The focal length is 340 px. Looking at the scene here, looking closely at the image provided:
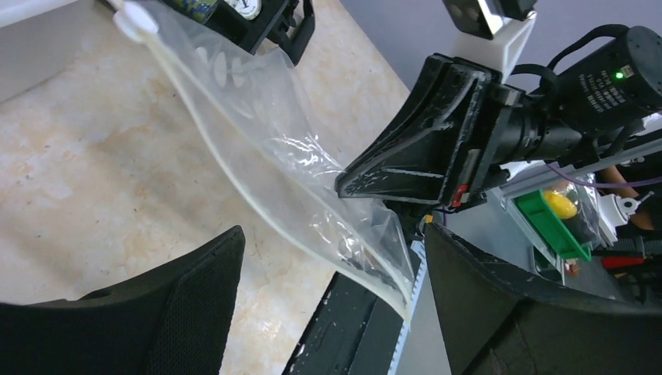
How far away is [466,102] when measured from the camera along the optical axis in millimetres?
222

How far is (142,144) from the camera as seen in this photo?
307mm

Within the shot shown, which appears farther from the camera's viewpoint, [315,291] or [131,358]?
[315,291]

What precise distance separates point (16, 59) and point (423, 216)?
498mm

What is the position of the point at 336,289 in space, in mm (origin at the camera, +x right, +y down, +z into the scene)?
(-1, 118, 392)

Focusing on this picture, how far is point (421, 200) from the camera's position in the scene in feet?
0.866

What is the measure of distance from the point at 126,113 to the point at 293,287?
0.234m

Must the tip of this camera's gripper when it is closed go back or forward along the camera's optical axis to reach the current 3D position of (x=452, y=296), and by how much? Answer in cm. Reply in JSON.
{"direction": "back", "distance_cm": 3.6}

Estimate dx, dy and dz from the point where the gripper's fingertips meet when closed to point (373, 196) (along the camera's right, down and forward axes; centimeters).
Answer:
(2.8, -1.3, 10.6)

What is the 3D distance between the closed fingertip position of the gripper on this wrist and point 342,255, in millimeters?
98

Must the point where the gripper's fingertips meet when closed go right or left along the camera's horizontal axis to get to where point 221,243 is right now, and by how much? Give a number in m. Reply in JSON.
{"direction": "left", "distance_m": 0.040}

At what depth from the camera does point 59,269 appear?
24.0 cm

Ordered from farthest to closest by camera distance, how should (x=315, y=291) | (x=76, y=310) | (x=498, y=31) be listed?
(x=315, y=291) → (x=498, y=31) → (x=76, y=310)

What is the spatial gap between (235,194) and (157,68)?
152mm

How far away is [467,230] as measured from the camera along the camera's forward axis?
0.632 meters

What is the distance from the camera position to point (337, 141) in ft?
1.595

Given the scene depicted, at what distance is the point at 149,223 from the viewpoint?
11.35 inches

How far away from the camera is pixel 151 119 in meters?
0.321

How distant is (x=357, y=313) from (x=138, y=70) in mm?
351

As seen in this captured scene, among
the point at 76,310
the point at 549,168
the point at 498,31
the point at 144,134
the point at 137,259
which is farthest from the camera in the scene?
the point at 549,168

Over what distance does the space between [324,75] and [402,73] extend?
0.914ft

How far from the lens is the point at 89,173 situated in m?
0.272

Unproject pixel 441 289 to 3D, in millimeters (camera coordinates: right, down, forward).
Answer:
(39, 38, 124)

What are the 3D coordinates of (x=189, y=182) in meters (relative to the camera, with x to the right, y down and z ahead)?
(-0.142, -0.005, 0.324)

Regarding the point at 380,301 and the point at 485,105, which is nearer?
the point at 485,105

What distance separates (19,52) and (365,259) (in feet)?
0.845

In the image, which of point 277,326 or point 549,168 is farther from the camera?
point 549,168
